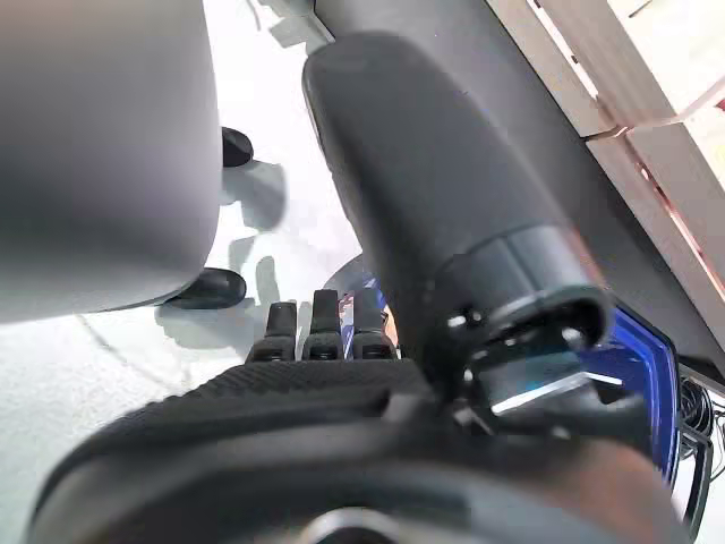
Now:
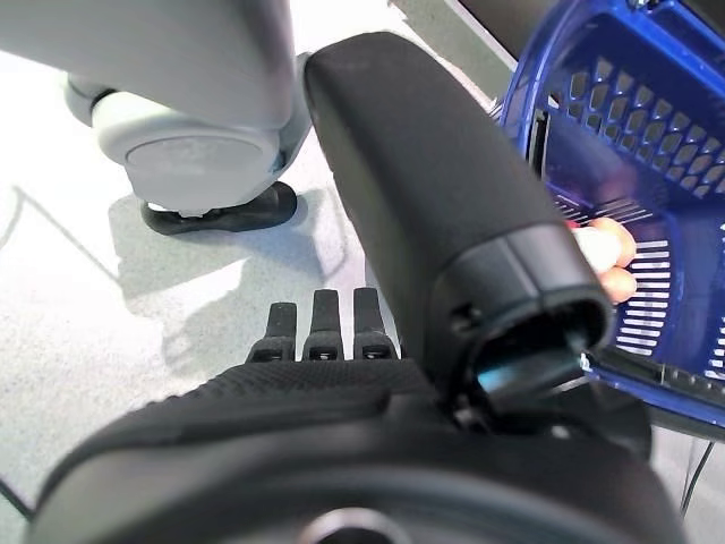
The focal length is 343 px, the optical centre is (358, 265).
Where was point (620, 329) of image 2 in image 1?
hidden
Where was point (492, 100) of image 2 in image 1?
hidden
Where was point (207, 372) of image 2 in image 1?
hidden
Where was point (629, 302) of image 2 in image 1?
hidden
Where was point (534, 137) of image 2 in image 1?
hidden
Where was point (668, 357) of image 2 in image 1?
hidden
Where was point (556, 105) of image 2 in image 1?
hidden
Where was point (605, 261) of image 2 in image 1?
hidden
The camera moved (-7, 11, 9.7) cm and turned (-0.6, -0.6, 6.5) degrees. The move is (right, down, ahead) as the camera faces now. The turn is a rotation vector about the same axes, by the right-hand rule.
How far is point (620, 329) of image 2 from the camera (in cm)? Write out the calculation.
Match in image 1: hidden, so can't triangulate
Depth by eye ≈ 50.2 cm
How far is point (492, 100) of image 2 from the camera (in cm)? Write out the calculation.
Match in image 1: hidden, so can't triangulate
Depth by eye ≈ 60.5 cm
